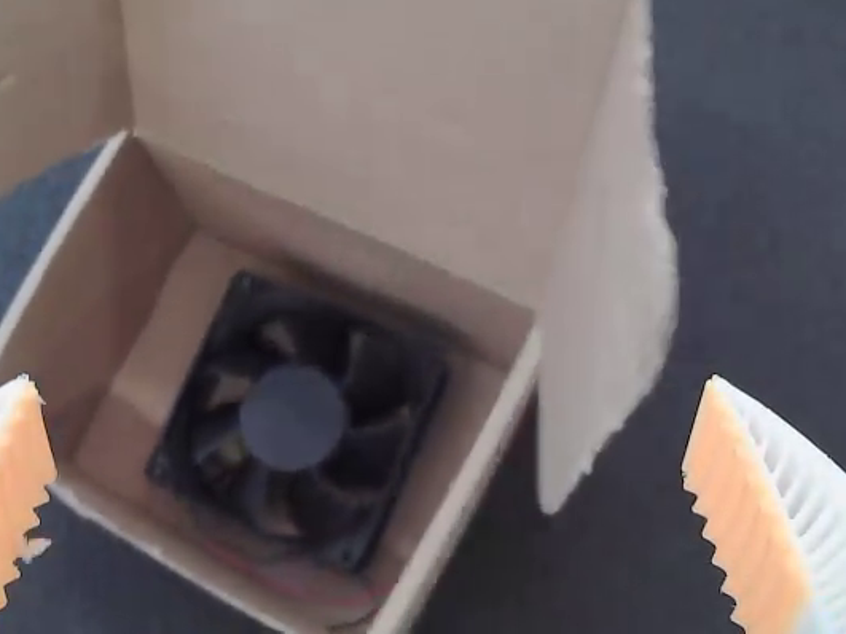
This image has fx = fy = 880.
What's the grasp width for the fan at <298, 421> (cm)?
9.2 centimeters.
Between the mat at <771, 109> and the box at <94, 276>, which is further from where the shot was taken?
The mat.
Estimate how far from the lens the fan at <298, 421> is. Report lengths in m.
0.332 meters.
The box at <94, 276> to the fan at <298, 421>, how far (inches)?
3.9 inches.
